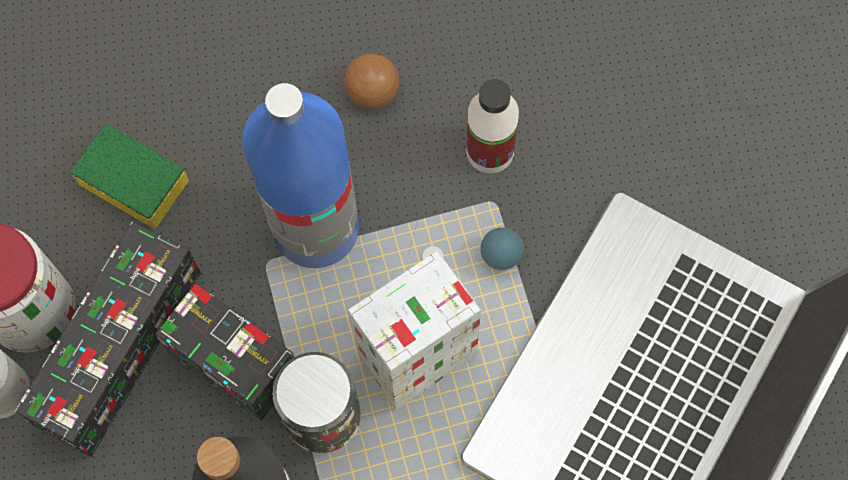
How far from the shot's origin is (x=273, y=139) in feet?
3.952

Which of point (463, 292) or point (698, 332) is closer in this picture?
point (463, 292)

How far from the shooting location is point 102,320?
1.364 metres

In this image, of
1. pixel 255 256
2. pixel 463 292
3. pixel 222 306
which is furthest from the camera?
pixel 255 256

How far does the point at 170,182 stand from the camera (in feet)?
4.760

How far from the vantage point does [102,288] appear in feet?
4.507

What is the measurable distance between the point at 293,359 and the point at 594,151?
1.308ft

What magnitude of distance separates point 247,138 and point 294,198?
6.9cm

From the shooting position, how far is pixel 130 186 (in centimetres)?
145.0

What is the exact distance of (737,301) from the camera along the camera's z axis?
1426mm

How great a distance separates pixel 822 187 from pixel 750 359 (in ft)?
0.673

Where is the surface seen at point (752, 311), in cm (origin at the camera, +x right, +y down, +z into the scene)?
(32.3, 7.0, 142.2)

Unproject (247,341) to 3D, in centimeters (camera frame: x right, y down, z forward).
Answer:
(-16.5, 9.5, 135.5)

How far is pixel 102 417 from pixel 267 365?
0.556ft

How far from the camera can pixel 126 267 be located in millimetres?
1380

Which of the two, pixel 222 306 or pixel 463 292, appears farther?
pixel 222 306

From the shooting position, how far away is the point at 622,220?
145.5 cm
